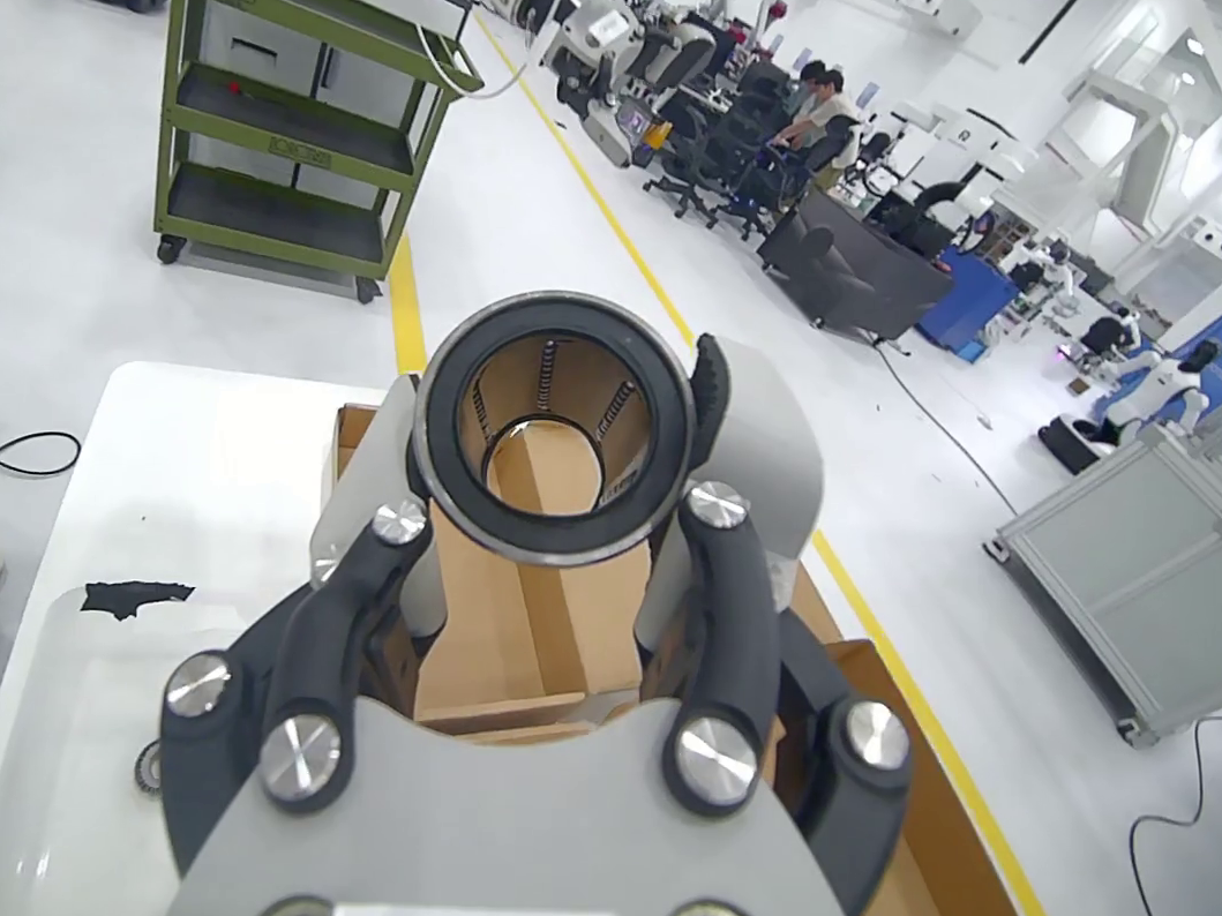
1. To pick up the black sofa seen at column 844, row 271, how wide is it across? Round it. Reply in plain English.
I'd put it at 0.57 m.
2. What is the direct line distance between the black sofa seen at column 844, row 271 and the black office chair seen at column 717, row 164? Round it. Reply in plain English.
Looks like 1.12 m.
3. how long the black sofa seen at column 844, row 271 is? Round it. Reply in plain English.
Around 0.97 m long.
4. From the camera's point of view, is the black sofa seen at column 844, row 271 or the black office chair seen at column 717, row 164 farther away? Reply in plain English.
That's the black office chair.
